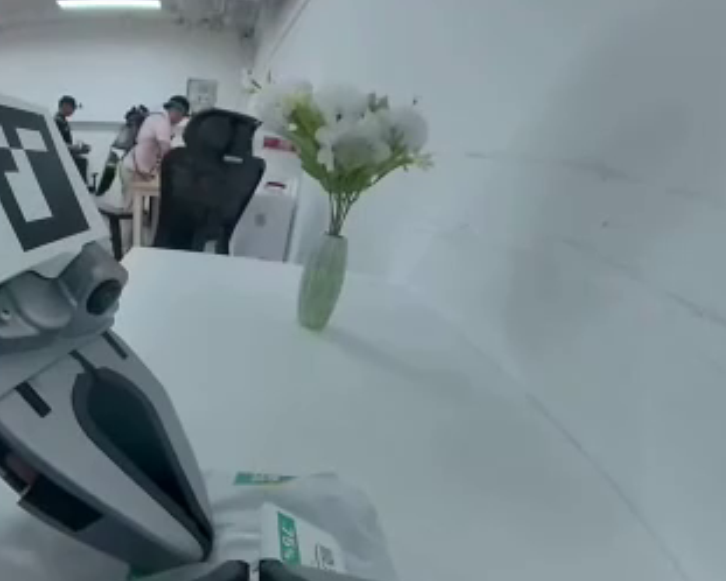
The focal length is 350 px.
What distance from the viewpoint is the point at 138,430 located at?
0.128 meters

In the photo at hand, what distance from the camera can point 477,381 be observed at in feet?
1.678

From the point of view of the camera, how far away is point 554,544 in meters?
0.256

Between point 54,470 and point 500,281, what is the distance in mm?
657

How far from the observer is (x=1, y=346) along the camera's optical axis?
0.073m

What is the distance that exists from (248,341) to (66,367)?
322 mm

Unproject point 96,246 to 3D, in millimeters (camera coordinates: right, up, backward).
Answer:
(-108, 25, -124)

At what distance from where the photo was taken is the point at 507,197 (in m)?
0.652

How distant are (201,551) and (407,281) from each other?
2.694 feet

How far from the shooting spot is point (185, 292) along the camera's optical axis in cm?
52.4

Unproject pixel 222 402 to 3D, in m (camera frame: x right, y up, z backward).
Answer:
(-0.124, -0.100, -0.291)

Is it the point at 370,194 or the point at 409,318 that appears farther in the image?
the point at 370,194

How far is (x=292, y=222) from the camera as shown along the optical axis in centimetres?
199.7

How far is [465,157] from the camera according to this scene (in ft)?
2.533

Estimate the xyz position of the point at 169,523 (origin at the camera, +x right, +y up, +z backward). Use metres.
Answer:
(-0.072, -0.090, -0.102)

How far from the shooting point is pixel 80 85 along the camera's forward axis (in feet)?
12.551

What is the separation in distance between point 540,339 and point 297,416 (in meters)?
0.401

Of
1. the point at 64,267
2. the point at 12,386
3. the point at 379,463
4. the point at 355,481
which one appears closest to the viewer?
the point at 12,386

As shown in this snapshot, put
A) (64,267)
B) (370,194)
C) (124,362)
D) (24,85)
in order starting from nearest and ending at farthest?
(64,267)
(124,362)
(370,194)
(24,85)

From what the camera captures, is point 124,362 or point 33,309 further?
point 124,362

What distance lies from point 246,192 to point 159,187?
1.357 ft

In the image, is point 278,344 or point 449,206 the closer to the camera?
point 278,344

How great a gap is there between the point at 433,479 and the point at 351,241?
1030mm
